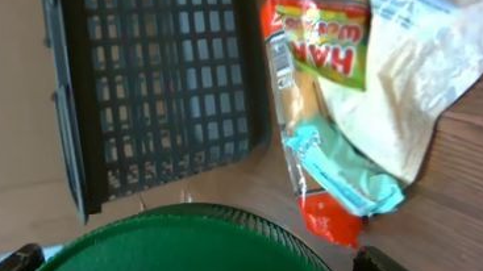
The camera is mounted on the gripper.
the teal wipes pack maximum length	115 mm
